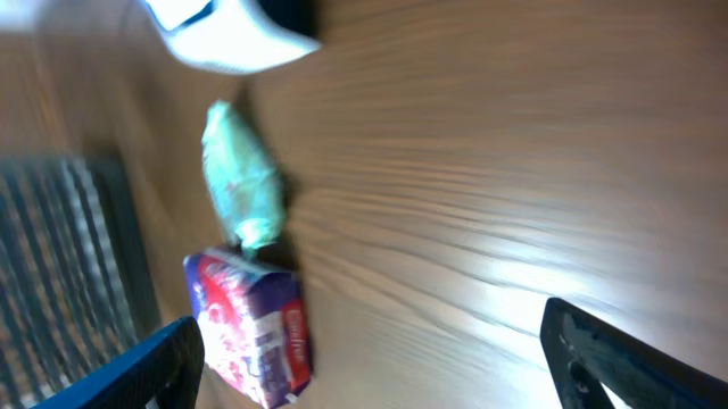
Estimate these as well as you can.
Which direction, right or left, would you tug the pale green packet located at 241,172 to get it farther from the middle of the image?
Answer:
left
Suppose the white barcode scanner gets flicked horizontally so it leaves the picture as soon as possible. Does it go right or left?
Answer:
left
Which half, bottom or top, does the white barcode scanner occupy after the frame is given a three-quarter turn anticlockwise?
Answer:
top
